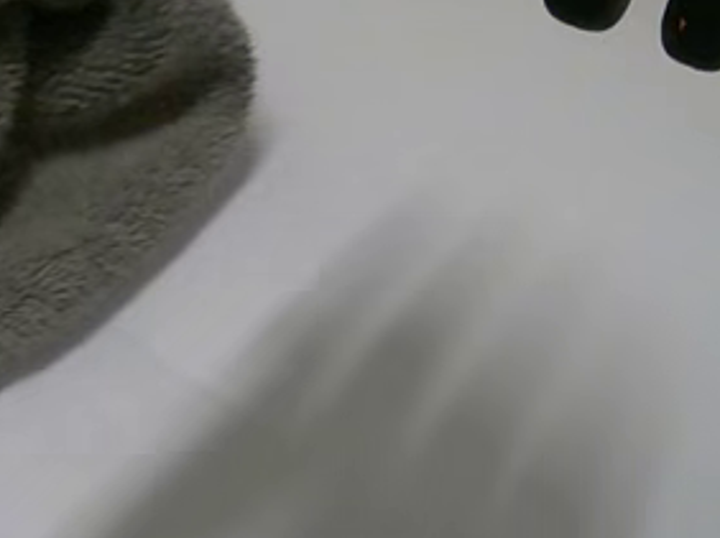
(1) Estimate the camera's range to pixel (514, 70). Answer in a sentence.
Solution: Pixel (514, 70) appears at a camera distance of 423 mm.
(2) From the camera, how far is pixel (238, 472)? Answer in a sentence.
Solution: The distance from the camera to pixel (238, 472) is 212 mm.
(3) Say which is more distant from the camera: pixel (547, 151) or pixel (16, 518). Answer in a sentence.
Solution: Of pixel (547, 151) and pixel (16, 518), the more remote from the camera is pixel (547, 151).
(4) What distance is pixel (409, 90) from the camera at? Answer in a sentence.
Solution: The distance from the camera to pixel (409, 90) comes out to 381 mm.
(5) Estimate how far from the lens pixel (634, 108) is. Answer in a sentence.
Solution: The distance from the camera to pixel (634, 108) is 422 mm.
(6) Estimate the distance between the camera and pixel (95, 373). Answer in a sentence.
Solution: From the lens, pixel (95, 373) is about 224 mm away.
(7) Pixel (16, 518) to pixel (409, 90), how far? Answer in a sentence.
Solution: The real-world distance between pixel (16, 518) and pixel (409, 90) is approximately 238 mm.
